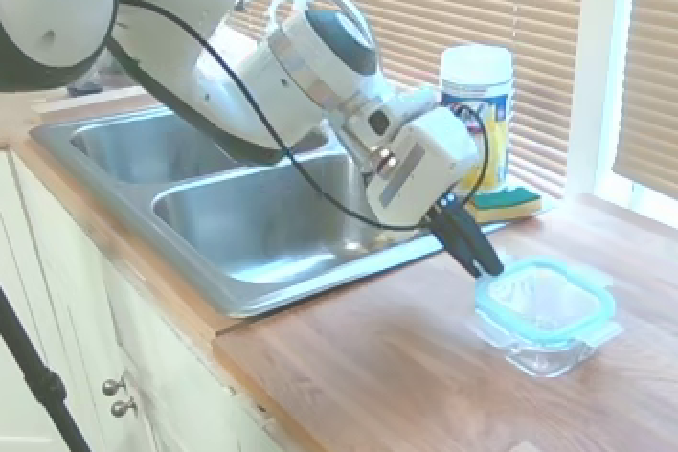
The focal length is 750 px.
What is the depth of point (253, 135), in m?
0.732
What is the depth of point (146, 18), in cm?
52.7
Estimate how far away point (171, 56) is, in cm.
57.9
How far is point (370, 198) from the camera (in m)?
0.897
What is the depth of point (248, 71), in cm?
73.0
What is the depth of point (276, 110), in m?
0.726
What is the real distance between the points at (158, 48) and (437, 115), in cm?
28.3
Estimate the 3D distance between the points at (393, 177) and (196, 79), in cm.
25.3
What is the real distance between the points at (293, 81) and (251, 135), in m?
0.067
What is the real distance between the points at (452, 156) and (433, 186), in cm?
5.7
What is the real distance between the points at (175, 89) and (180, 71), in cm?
2.4
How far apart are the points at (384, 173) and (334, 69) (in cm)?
13.9
